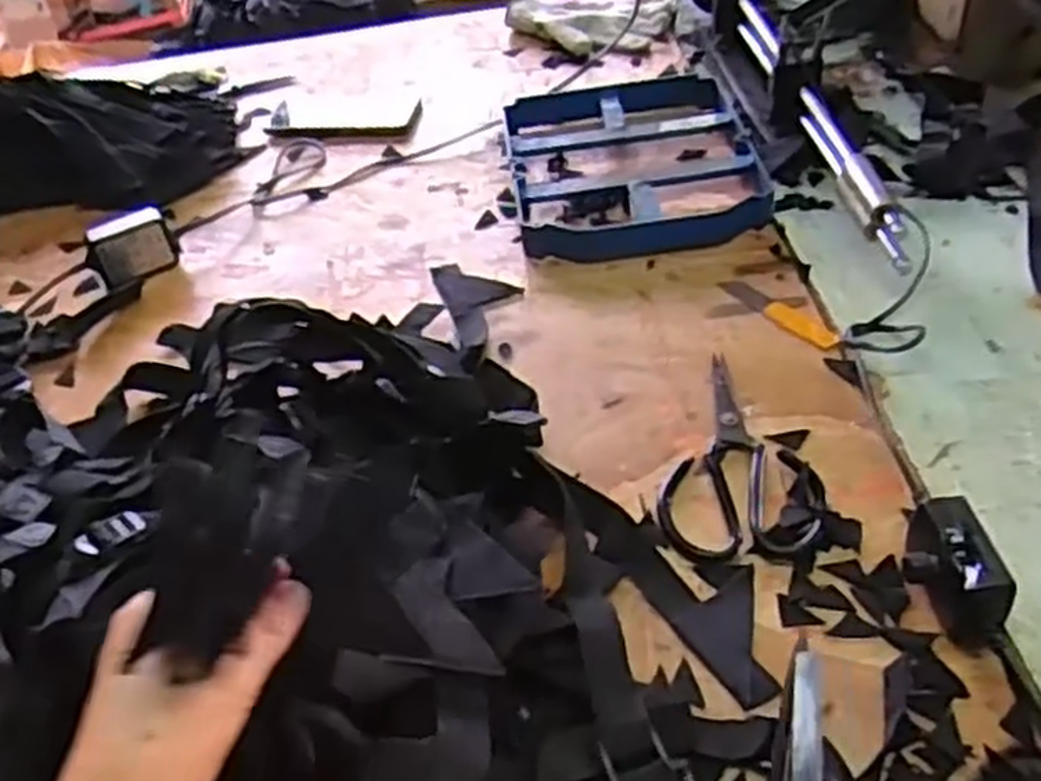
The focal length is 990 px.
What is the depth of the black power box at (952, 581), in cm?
54.6
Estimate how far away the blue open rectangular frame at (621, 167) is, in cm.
90.0
